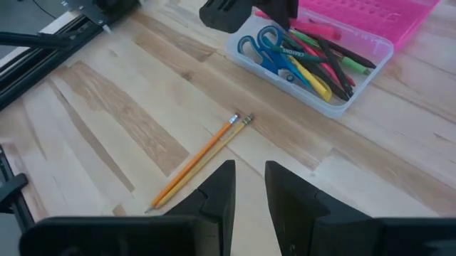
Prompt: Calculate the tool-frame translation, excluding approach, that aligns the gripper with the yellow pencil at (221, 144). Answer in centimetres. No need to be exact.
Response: 2cm to the left and 8cm down

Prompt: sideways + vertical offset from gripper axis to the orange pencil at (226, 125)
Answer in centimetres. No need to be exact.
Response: 1cm to the left and 6cm down

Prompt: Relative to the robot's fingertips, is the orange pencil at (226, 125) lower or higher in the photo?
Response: higher

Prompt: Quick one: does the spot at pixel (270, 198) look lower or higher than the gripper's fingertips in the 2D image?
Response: lower

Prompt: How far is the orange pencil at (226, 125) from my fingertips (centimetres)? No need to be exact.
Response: roughly 24cm

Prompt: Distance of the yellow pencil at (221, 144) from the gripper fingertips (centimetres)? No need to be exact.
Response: roughly 23cm

